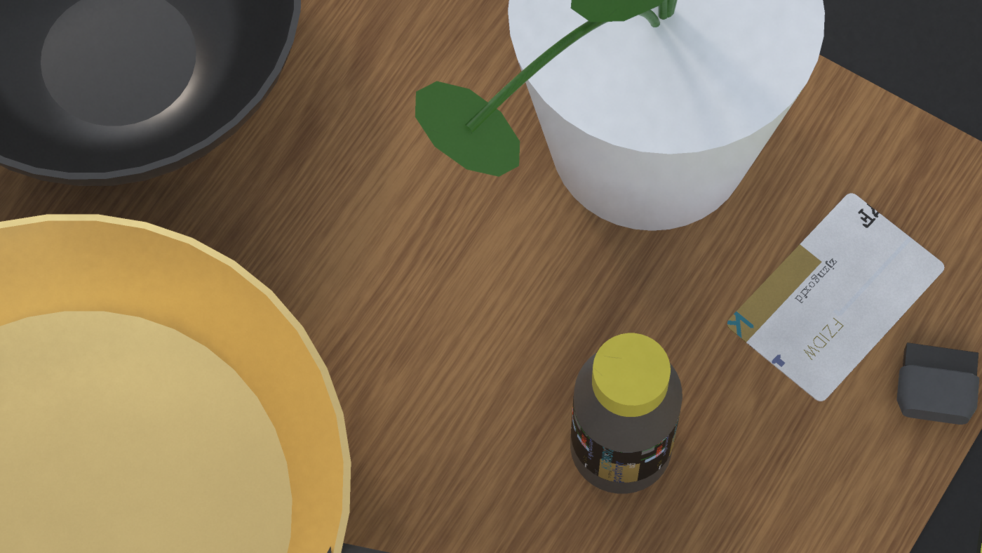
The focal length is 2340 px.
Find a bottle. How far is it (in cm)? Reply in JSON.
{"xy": [625, 414], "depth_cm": 90.6}
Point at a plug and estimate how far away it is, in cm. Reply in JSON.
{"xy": [938, 384], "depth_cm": 98.1}
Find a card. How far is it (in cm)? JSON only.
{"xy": [835, 297], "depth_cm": 100.9}
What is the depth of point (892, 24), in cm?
106.6
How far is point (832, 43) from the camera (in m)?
1.062
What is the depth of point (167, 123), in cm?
104.0
